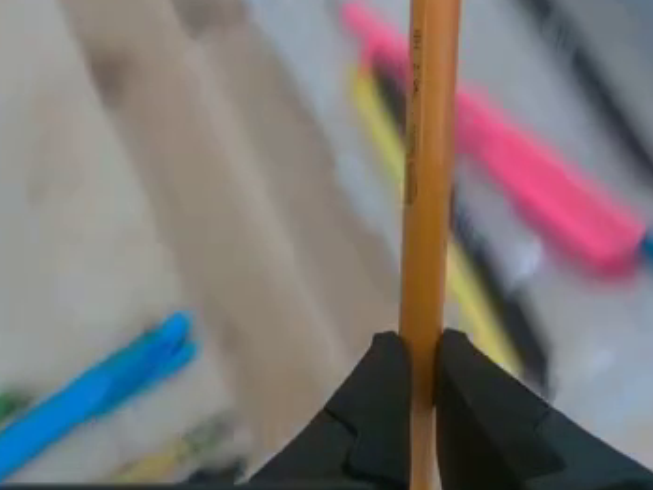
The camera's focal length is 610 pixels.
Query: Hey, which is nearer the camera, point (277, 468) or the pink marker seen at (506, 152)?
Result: I'd say point (277, 468).
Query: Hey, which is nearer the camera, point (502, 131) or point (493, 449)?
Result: I'd say point (493, 449).
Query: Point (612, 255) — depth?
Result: I'd estimate 221 mm.
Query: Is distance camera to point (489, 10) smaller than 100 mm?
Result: No.
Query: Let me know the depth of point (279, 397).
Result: Depth: 234 mm.
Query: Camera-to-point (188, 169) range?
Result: It's 251 mm away.
